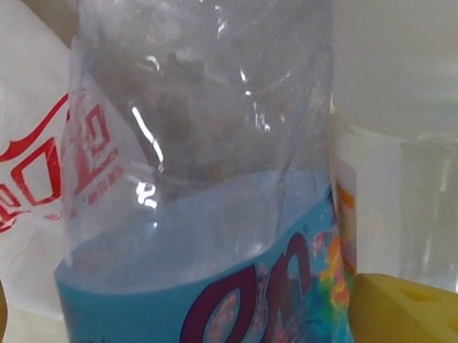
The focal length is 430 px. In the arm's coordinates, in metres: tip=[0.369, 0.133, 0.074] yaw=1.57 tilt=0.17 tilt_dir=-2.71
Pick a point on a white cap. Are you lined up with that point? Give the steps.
White cap: at (429, 41)
Where the gripper would land: (177, 295)
Error right in the picture: about 0.076 m
Error up in the picture: about 0.049 m
Picture right, in the arm's axes = (cos(yaw), sin(yaw)) = (cos(1.57), sin(1.57)) = (0.001, 1.000)
Picture up, in the arm's axes = (-sin(yaw), cos(yaw)) = (-1.000, 0.001)
Move = error right * picture right + error up * picture up = 0.076 * (0.001, 1.000) + 0.049 * (-1.000, 0.001) = (-0.049, 0.076) m
Target = tip + move = (0.369, 0.133) + (-0.049, 0.076) = (0.320, 0.209) m
Length of the move = sqrt((-0.049)^2 + 0.076^2) = 0.090 m
Lined up (within 0.02 m)? 0.090 >= 0.02, so no
